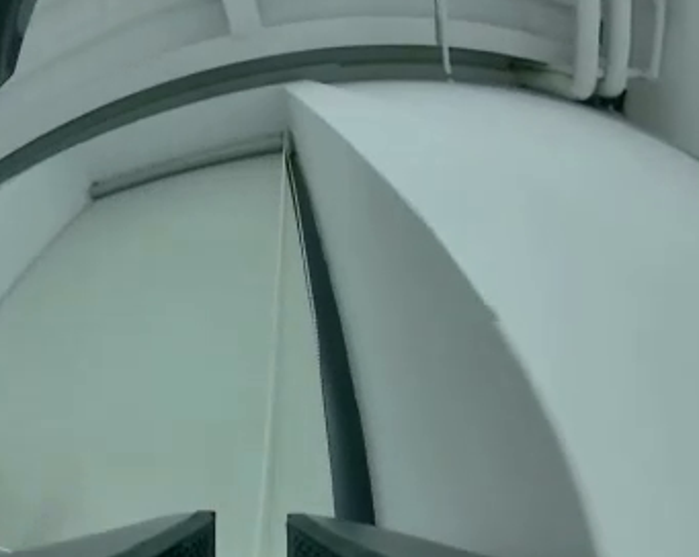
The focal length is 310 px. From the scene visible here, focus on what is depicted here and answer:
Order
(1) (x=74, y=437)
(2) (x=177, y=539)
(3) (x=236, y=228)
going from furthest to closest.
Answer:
(3) (x=236, y=228) > (1) (x=74, y=437) > (2) (x=177, y=539)

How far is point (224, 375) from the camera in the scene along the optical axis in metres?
0.35

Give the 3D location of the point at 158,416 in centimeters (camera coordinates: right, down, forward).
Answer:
(-21.7, 15.8, 28.8)

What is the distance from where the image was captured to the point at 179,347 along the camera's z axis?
1.236 ft

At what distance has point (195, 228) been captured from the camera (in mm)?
655

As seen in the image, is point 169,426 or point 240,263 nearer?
point 169,426

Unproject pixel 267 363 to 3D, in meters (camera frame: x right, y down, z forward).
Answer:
(-0.099, 0.105, 0.367)

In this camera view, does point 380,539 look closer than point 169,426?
Yes

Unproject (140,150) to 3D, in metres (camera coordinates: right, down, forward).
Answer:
(-0.707, -0.512, 0.955)

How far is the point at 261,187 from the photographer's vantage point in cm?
83.2

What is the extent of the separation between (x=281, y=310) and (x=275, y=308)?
0.033 feet

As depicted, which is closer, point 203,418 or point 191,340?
point 203,418

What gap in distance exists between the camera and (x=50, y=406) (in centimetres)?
26.8

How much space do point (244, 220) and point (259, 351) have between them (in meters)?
0.39

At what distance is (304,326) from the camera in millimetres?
425

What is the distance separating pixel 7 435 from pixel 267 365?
0.41 m

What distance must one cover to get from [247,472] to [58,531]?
23.0 centimetres

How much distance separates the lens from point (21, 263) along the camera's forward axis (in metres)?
0.53

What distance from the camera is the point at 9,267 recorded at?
48.8 centimetres

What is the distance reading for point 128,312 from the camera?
429mm

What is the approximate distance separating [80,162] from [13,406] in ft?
3.25

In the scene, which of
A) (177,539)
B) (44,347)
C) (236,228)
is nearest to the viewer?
(177,539)

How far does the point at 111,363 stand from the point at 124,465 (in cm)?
17.2
